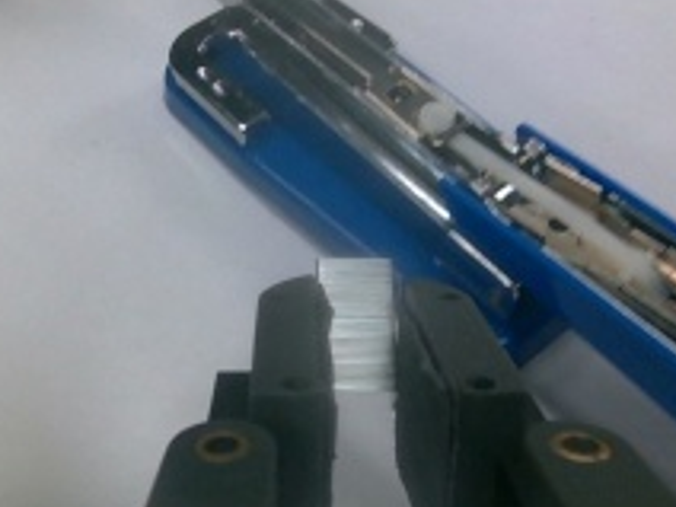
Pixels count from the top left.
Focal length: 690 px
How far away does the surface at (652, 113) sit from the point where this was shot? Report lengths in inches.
7.7 in
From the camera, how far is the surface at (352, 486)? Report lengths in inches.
5.4 in
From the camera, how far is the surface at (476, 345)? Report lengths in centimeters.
8.5 cm
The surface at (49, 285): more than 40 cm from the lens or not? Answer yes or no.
no
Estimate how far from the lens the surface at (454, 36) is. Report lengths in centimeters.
21.7 cm
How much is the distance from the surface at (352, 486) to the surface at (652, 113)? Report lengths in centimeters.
13.1 cm
